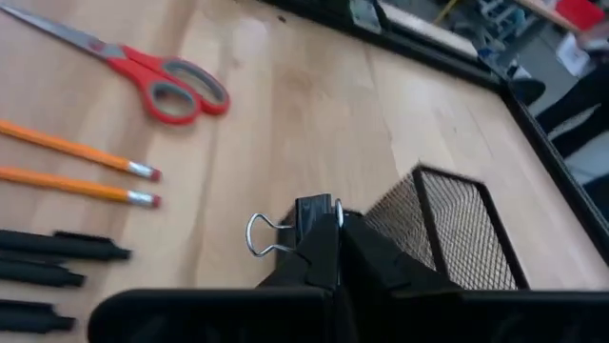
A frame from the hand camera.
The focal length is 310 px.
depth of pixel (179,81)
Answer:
25.8 centimeters
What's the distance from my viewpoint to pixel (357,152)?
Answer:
31.6 centimeters
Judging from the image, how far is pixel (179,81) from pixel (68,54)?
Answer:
8.5 centimeters
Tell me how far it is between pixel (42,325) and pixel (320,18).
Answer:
43.7 centimeters
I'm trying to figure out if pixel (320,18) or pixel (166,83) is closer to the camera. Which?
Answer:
pixel (166,83)
